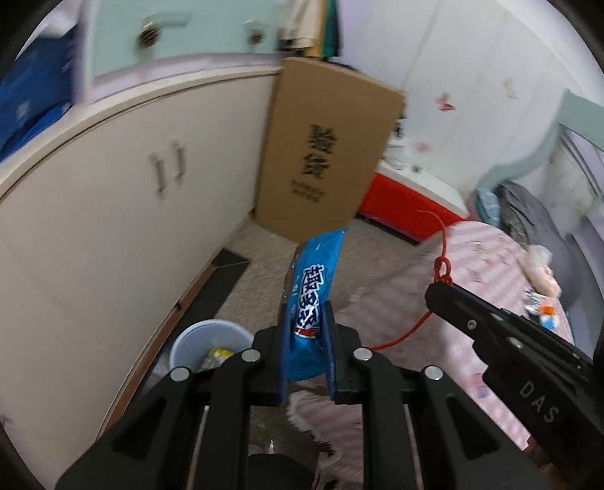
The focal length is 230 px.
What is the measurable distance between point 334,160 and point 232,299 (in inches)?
26.11

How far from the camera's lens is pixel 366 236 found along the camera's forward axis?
4.344 feet

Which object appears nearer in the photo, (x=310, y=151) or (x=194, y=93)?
(x=194, y=93)

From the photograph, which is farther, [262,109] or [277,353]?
[262,109]

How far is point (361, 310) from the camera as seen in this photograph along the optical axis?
1.145 feet

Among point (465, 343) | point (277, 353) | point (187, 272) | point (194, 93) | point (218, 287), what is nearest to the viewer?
point (277, 353)

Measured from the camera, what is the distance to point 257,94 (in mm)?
624

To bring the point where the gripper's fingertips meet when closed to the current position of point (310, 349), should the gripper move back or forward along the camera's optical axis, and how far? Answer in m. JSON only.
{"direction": "back", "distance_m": 0.033}

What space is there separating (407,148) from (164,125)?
120.4 cm

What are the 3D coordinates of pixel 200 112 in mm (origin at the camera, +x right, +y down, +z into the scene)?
(-249, -334, 443)

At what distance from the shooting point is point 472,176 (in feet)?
3.92

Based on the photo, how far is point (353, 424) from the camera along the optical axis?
0.23 m

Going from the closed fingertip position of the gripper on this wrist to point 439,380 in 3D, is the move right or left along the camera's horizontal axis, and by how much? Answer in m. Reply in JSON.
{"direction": "right", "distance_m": 0.043}

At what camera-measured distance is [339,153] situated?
0.78m

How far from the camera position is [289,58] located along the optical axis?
582mm

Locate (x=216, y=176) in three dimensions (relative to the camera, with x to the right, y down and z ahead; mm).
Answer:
(-276, -239, 667)

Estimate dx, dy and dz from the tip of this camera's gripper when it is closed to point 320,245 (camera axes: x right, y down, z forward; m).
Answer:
(0.010, -0.038, 0.007)

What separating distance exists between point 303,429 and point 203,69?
908mm

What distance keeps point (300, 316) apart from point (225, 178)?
738 millimetres

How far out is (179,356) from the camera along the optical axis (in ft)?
1.65

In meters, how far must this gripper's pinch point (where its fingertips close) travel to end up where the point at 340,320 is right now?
0.29

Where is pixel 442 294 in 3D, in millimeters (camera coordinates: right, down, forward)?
(70, 22, 101)

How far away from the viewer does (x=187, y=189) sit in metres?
0.55

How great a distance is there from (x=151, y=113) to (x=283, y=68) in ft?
1.68

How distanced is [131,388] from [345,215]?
108.8cm

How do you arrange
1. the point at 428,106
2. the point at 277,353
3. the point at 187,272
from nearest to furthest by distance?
1. the point at 277,353
2. the point at 187,272
3. the point at 428,106

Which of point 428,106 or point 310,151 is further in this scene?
point 428,106
